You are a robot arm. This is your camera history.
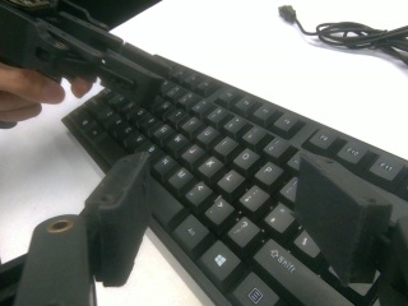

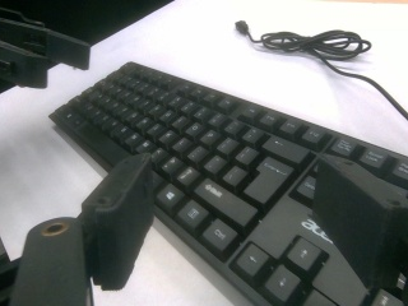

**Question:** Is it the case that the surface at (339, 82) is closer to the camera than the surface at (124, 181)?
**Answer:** No.

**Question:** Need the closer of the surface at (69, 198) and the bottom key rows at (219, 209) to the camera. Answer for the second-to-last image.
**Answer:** bottom key rows at (219, 209)

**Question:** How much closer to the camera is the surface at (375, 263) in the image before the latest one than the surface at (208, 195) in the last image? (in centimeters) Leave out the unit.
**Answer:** 11.2

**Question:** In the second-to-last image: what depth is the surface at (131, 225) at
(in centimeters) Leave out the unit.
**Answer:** 7.7

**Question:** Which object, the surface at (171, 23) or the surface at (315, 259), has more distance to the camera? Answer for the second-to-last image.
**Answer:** surface at (171, 23)

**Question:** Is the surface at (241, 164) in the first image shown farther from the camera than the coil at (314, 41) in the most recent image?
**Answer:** No.

